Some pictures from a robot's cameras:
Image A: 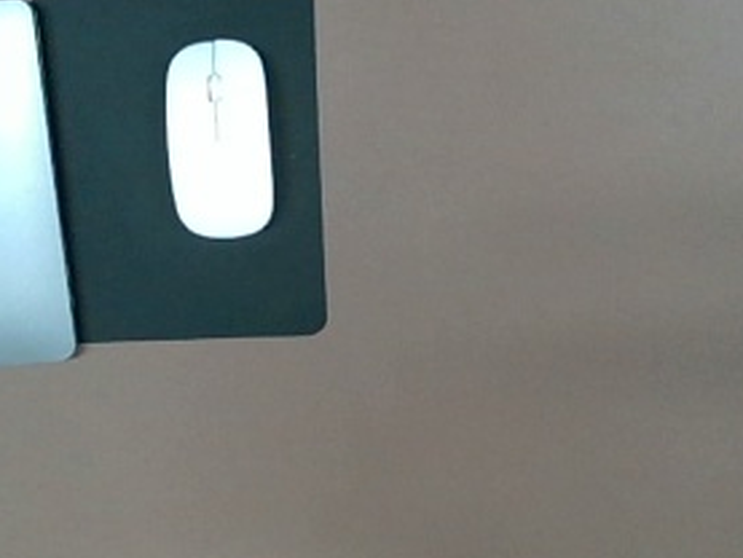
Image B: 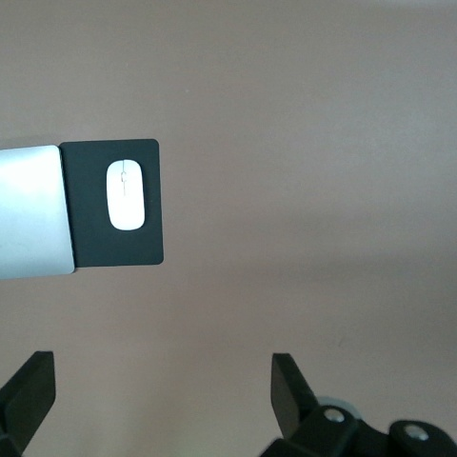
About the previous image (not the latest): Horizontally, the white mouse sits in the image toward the left.
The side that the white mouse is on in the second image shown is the left.
